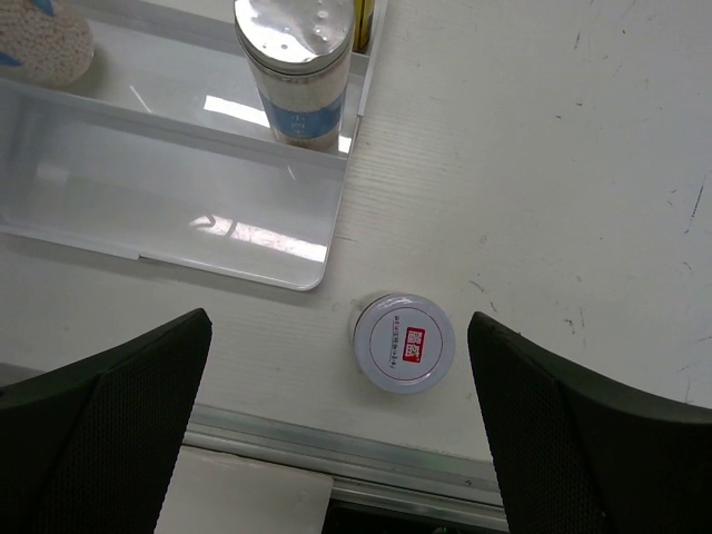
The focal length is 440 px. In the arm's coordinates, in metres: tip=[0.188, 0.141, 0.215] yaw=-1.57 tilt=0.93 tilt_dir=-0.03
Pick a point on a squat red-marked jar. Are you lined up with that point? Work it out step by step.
Squat red-marked jar: pixel (406, 342)
Spot straight below the gripper: (339, 305)
Error right in the picture ≈ 0.041 m
Error up in the picture ≈ -0.019 m
Picture right, in the arm's axes = (cos(yaw), sin(yaw)) = (cos(-1.57), sin(-1.57)) = (0.001, -1.000)
Picture up, in the arm's axes = (-sin(yaw), cos(yaw)) = (1.000, 0.001)
Move = error right * picture right + error up * picture up = 0.041 * (0.001, -1.000) + (-0.019) * (1.000, 0.001) = (-0.019, -0.041) m
New position = tip + move = (0.188, 0.141) + (-0.019, -0.041) = (0.169, 0.100) m
Length of the move = sqrt((-0.019)^2 + (-0.041)^2) = 0.045 m
Lined up (within 0.02 m)? 0.045 >= 0.02, so no
